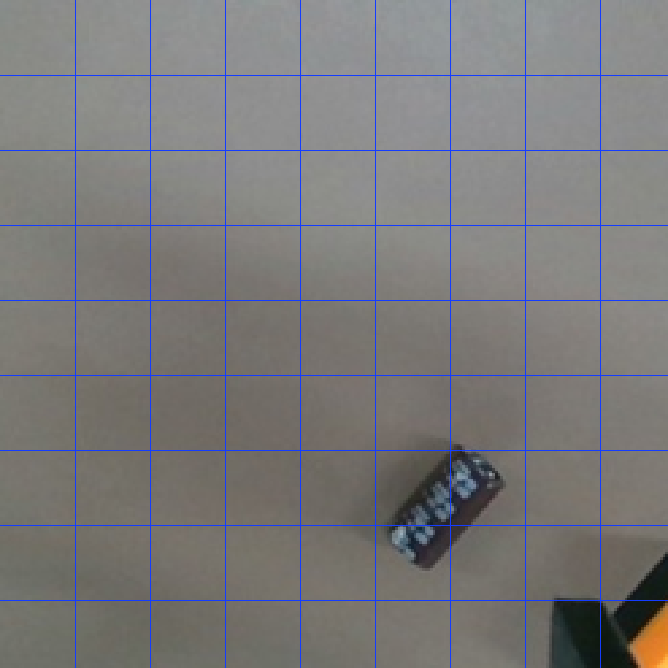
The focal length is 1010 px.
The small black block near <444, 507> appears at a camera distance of 516 mm.
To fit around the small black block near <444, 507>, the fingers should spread 33 mm.
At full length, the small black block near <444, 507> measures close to 66 mm.
